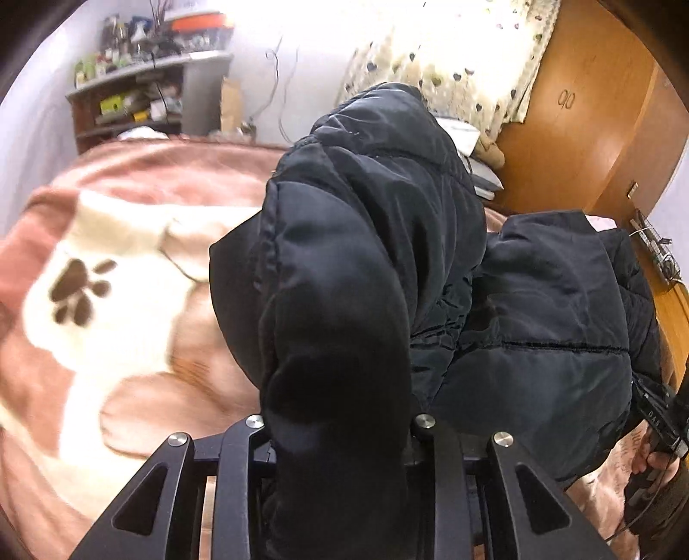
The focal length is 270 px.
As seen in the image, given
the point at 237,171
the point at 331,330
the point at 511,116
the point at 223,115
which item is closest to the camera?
the point at 331,330

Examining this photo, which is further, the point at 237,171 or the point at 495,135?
the point at 495,135

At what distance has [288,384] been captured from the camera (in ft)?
0.243

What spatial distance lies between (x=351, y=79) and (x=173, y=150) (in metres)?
0.923

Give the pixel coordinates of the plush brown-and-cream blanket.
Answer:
(120, 302)

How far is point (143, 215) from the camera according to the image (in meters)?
0.271

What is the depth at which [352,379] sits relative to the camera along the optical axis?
0.075 m

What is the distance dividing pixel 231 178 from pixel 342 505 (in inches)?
18.39

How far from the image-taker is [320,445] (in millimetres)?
68

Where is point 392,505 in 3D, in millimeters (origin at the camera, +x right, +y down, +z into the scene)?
(15, 60, 61)

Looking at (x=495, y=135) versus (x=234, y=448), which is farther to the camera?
(x=495, y=135)

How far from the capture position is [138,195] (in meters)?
0.293

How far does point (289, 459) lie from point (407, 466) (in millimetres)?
34

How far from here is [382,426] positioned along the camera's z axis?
0.233 ft

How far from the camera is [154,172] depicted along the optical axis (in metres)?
0.346

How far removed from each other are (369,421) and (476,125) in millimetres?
1430

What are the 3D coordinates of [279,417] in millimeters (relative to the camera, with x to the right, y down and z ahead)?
(-19, 34, 72)

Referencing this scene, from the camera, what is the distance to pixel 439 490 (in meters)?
0.048
